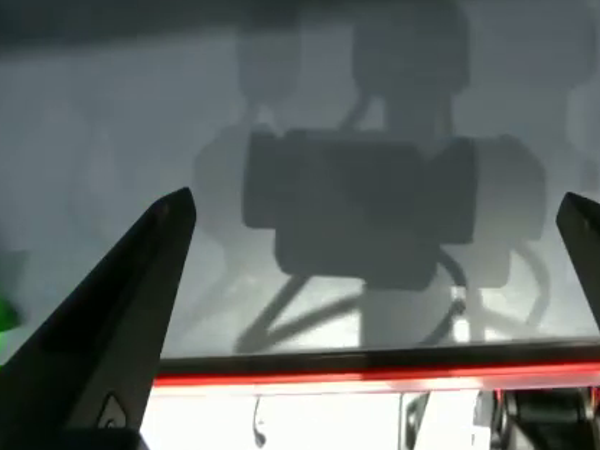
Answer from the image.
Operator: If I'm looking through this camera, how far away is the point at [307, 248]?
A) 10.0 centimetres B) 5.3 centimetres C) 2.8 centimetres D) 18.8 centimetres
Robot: D
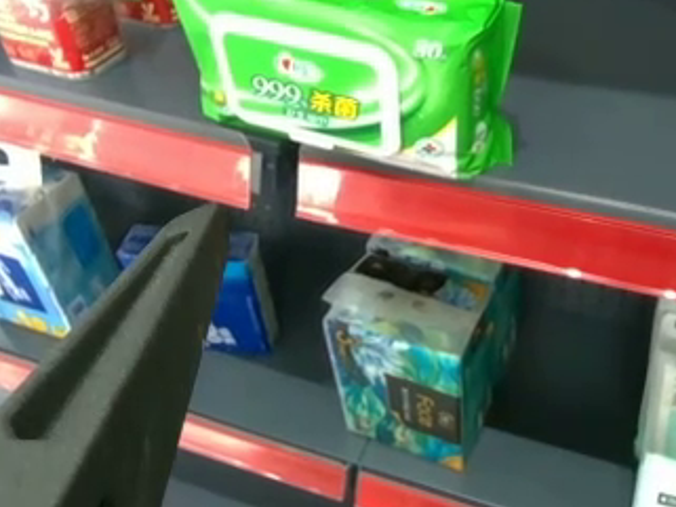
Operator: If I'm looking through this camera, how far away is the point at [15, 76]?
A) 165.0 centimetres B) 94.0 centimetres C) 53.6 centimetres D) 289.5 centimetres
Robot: C
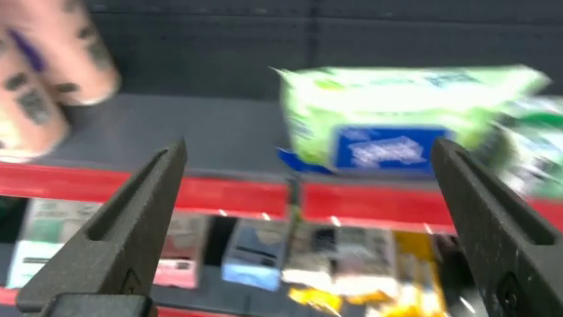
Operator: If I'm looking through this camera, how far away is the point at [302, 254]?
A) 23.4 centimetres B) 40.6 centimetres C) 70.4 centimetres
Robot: C
